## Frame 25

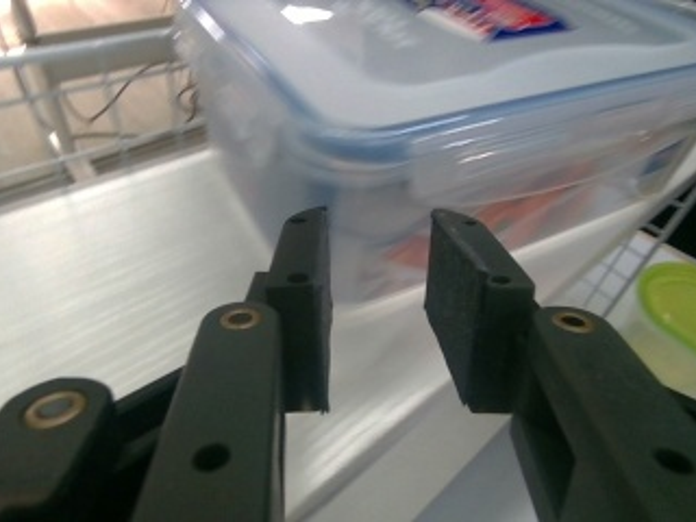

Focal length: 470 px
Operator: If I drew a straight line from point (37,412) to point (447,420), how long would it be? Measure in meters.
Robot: Close to 0.306 m.
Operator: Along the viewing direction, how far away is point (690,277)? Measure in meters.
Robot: About 0.396 m from the camera.
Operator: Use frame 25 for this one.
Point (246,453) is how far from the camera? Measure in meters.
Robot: Roughly 0.051 m.
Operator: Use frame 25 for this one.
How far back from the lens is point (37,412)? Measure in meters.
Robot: I'd estimate 0.061 m.
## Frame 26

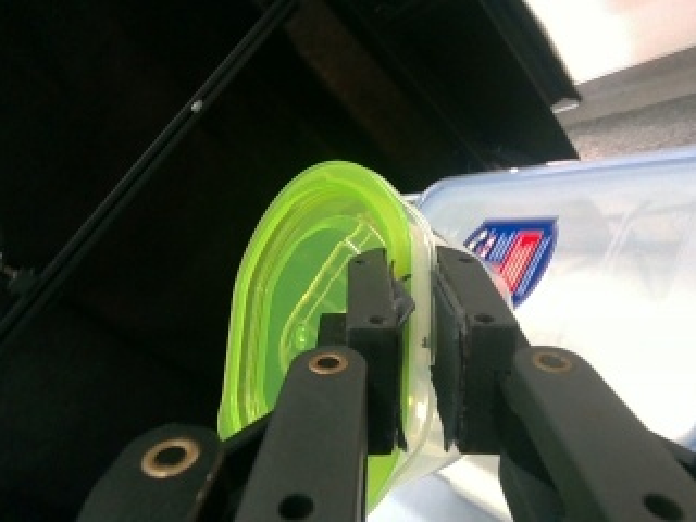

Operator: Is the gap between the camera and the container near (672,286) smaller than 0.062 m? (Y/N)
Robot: N
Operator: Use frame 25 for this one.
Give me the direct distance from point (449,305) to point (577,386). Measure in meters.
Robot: Close to 0.038 m.
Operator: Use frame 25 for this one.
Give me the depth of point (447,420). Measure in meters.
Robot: Looks like 0.331 m.
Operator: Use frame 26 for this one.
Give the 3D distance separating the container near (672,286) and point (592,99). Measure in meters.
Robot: About 1.892 m, straight-line.
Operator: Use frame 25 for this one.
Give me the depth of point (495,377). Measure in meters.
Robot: Close to 0.085 m.
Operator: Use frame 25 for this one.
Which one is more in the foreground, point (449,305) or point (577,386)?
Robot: Should be point (577,386).
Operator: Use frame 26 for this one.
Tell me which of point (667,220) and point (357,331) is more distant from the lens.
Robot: Point (667,220) is further.
